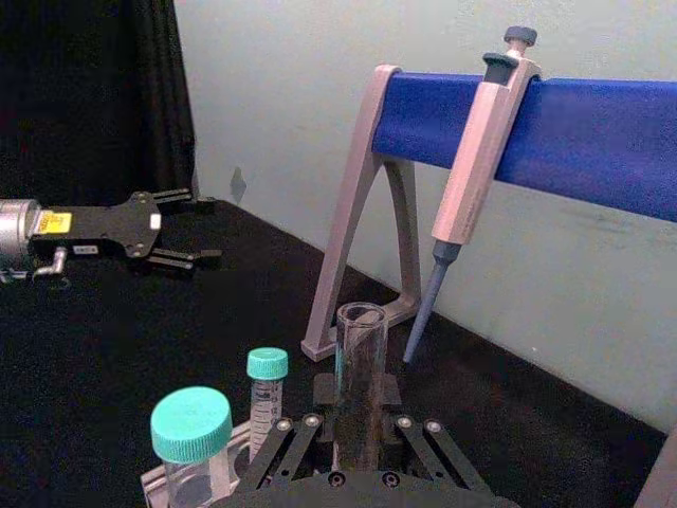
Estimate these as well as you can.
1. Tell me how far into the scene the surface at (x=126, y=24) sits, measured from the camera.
Around 35.0 in
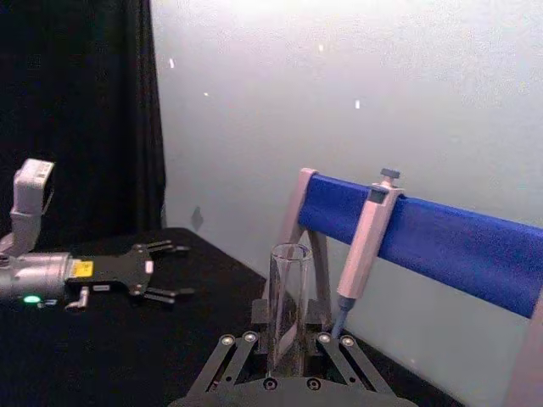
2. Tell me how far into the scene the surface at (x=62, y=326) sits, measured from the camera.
Around 20.9 in
